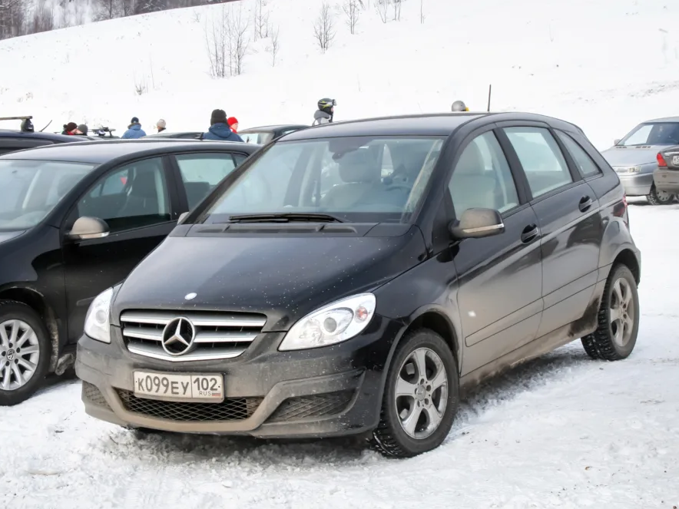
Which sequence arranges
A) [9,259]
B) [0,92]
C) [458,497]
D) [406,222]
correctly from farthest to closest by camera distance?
[0,92], [9,259], [406,222], [458,497]

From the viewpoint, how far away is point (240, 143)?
8538 millimetres

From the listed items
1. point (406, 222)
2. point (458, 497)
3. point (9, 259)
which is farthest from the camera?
point (9, 259)

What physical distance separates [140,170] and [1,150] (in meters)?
2.64

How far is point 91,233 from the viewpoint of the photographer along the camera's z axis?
21.0 ft

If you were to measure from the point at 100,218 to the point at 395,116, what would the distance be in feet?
6.84

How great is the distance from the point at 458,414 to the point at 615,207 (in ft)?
7.10

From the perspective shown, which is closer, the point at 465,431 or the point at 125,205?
the point at 465,431

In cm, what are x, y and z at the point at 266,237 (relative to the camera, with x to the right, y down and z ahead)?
(-36, -8, 518)

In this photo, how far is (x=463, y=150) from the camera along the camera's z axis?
556cm

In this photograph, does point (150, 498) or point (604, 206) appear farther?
point (604, 206)

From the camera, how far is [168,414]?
15.0 feet

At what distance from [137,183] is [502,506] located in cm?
410

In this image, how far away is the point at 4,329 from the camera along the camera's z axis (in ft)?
20.3

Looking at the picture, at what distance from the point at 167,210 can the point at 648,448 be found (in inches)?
155

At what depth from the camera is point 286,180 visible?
19.2 ft

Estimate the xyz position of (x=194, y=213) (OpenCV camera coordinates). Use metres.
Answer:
(-0.82, -0.23, 5.85)

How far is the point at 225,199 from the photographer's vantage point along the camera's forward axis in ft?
19.3

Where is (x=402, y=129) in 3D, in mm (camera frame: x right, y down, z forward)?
(359, -710, 5862)

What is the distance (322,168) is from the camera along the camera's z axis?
5.81 metres

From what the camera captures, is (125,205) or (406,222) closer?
(406,222)

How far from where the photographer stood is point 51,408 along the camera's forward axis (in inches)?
235

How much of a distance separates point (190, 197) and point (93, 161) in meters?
0.78
